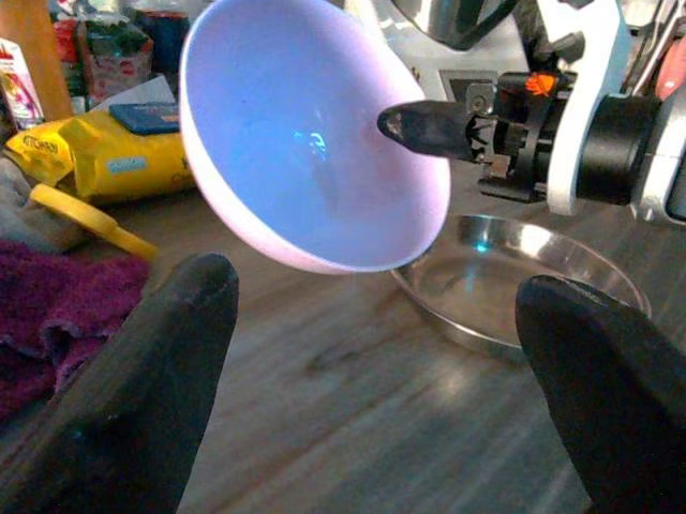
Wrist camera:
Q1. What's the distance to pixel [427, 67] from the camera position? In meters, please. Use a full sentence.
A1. Relative to the camera, pixel [427, 67] sits at a depth of 0.599m.

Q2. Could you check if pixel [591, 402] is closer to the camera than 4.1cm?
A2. no

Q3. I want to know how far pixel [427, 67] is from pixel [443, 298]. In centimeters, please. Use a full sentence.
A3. Measured in 3D, the distance from pixel [427, 67] to pixel [443, 298] is 43.5cm.

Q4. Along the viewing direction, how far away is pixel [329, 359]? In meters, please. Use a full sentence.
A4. Pixel [329, 359] is at a depth of 0.235m.

